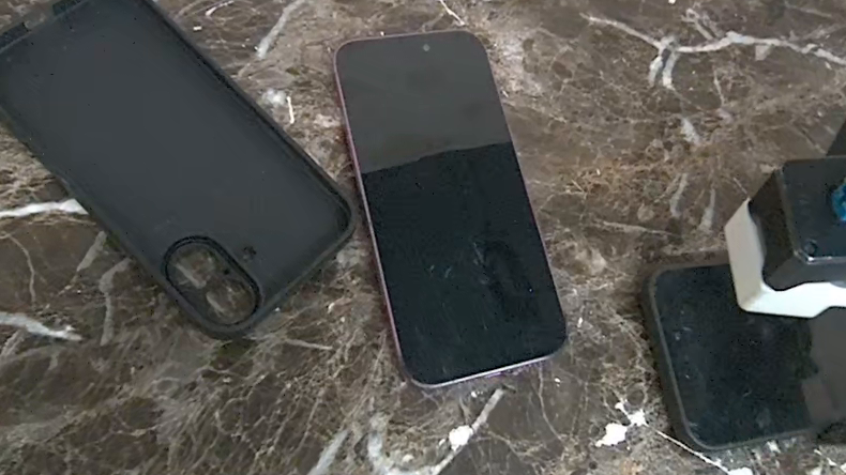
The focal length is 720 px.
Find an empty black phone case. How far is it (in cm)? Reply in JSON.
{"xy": [154, 153], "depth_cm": 28.4}
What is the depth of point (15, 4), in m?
0.296
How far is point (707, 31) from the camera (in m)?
0.386
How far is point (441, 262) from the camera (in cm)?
29.1
